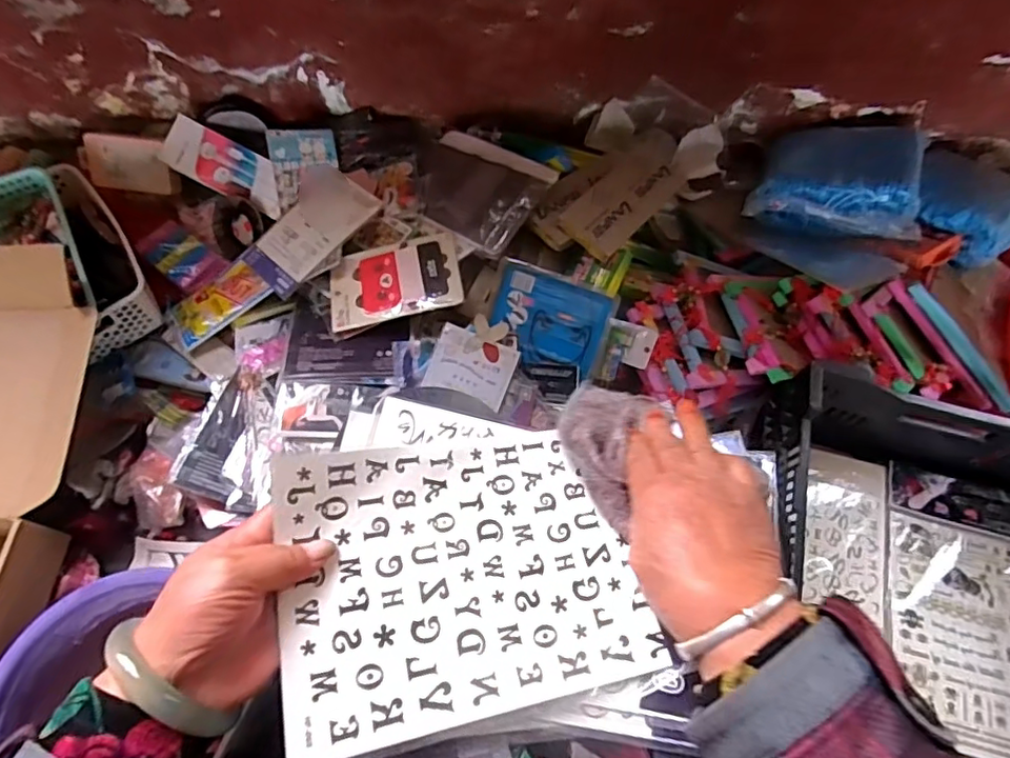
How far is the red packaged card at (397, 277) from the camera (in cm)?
82.1
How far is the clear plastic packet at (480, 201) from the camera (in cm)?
86.1
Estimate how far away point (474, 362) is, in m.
0.767
